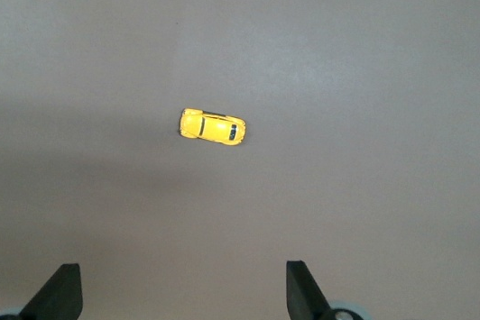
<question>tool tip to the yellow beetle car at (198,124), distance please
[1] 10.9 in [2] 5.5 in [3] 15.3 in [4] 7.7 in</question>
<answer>3</answer>
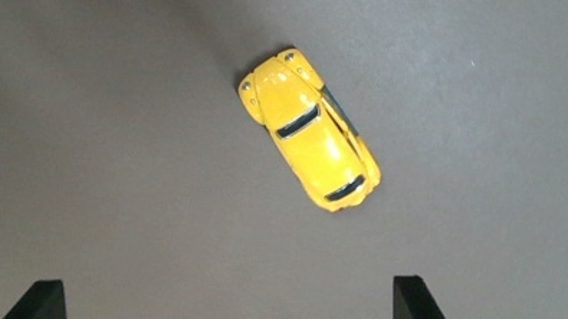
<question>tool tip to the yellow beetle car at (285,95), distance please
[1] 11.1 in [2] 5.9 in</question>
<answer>2</answer>
